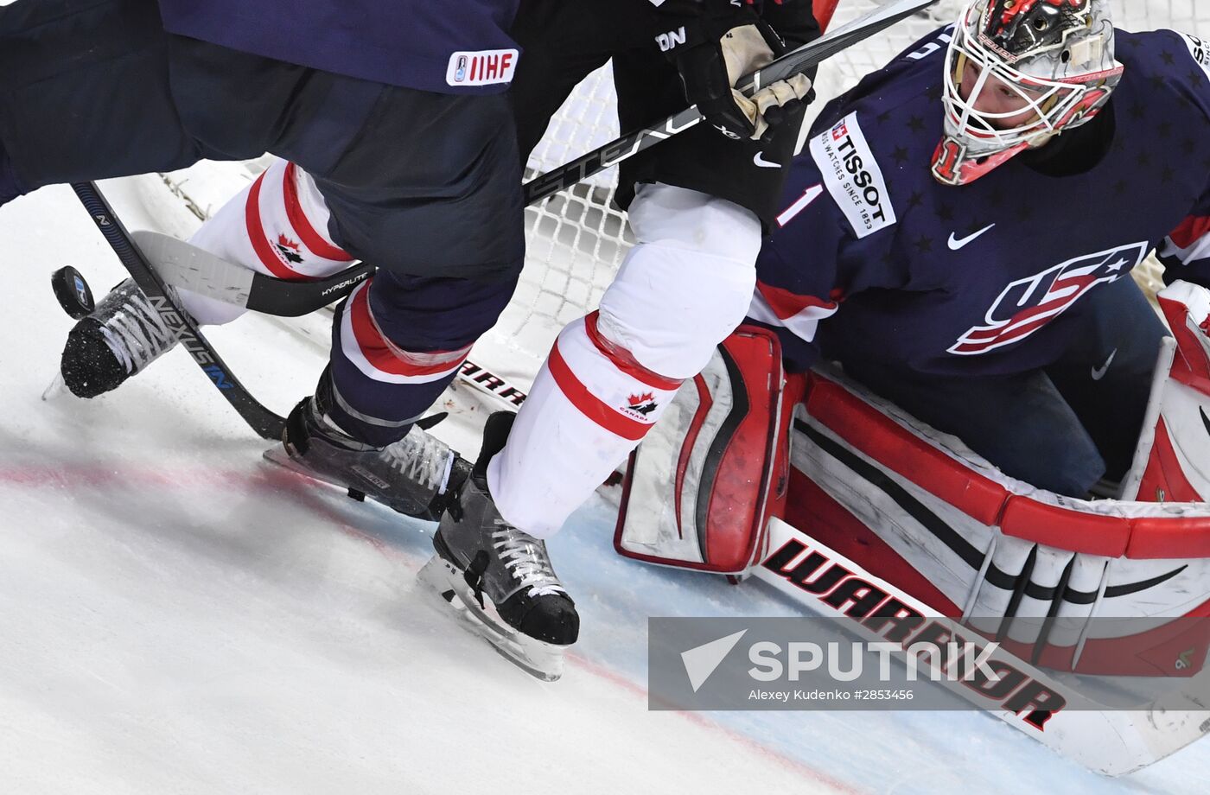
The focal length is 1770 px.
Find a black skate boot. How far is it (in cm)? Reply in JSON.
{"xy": [499, 574], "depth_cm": 232.5}
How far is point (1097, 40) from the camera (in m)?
2.564
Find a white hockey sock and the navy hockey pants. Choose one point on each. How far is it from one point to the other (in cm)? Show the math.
White hockey sock: at (628, 352), depth ~ 219.1 cm
Navy hockey pants: at (1050, 401), depth ~ 304.2 cm
Offset in the image plane ~ 74.1 cm
Depth offset = 304.2 - 219.1 = 85.1 cm
Straight-line distance = sqrt(offset in the image plane**2 + depth offset**2) = sqrt(74.1**2 + 85.1**2) = 112.8 cm
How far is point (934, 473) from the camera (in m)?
2.904
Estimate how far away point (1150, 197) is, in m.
2.765
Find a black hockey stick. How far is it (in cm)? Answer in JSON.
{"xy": [175, 314], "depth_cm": 249.3}
